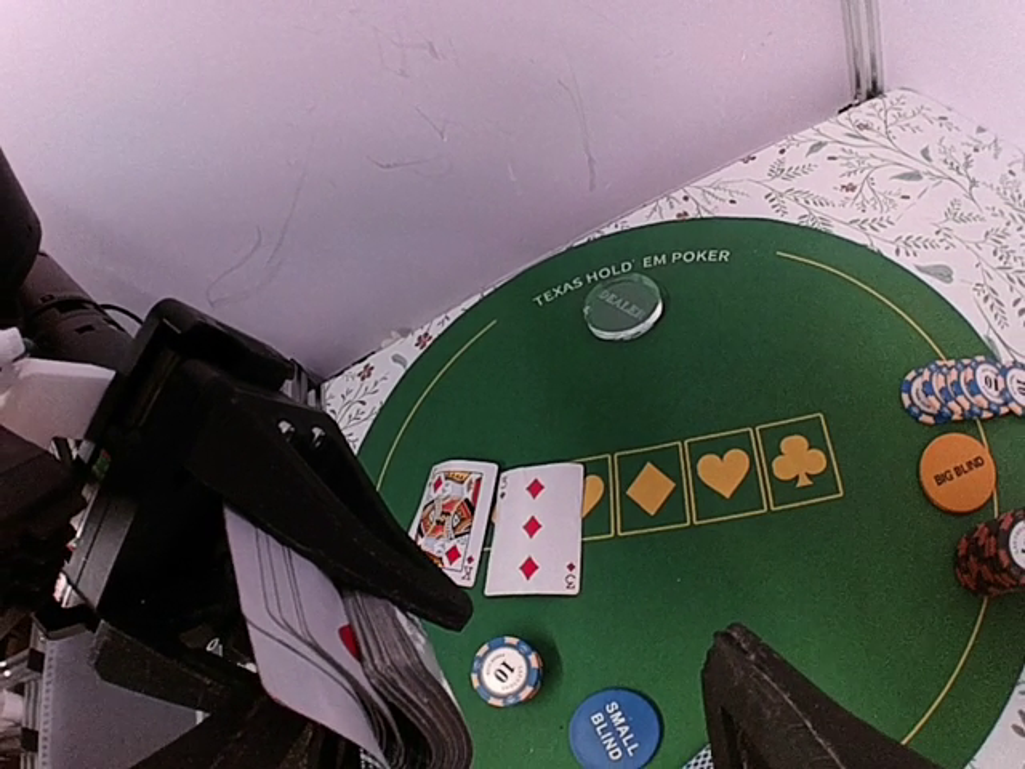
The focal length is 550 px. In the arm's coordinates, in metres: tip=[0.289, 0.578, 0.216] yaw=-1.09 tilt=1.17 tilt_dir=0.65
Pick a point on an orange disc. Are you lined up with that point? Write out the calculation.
Orange disc: pixel (955, 468)
Where the gripper would land if lowered vertically: (672, 714)
Error right in the picture ≈ 0.184 m
Error up in the picture ≈ 0.089 m
Picture right, in the arm's axes = (cos(yaw), sin(yaw)) = (cos(-1.09), sin(-1.09)) = (0.462, -0.887)
Picture up, in the arm's axes = (-sin(yaw), cos(yaw)) = (0.887, 0.462)
Move = error right * picture right + error up * picture up = 0.184 * (0.462, -0.887) + 0.089 * (0.887, 0.462) = (0.164, -0.122) m
Goal = tip + move = (0.289, 0.578) + (0.164, -0.122) = (0.453, 0.456) m
Length of the move = sqrt(0.164^2 + (-0.122)^2) = 0.204 m
Lined up (within 0.02 m)? 0.204 >= 0.02, so no
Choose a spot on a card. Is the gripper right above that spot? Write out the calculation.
Card: pixel (538, 511)
Where the gripper would land if lowered vertically: (672, 714)
Error right in the picture ≈ -0.066 m
Error up in the picture ≈ 0.131 m
Picture right, in the arm's axes = (cos(yaw), sin(yaw)) = (cos(-1.09), sin(-1.09)) = (0.462, -0.887)
Picture up, in the arm's axes = (-sin(yaw), cos(yaw)) = (0.887, 0.462)
Move = error right * picture right + error up * picture up = -0.066 * (0.462, -0.887) + 0.131 * (0.887, 0.462) = (0.086, 0.119) m
Goal = tip + move = (0.289, 0.578) + (0.086, 0.119) = (0.375, 0.697) m
Length of the move = sqrt(0.086^2 + 0.119^2) = 0.147 m
Lined up (within 0.02 m)? 0.147 >= 0.02, so no
